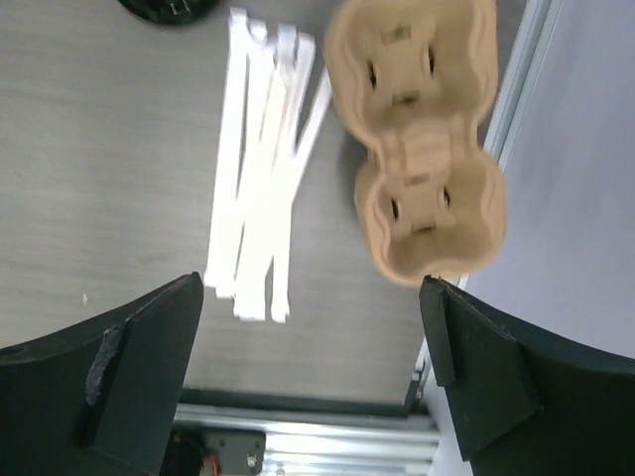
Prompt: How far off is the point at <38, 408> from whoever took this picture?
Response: 63 mm

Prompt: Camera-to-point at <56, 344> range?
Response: 77 mm

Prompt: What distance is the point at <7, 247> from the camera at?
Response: 356 mm

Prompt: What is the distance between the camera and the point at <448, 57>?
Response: 270 mm

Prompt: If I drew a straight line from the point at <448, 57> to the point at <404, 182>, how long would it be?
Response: 97 mm

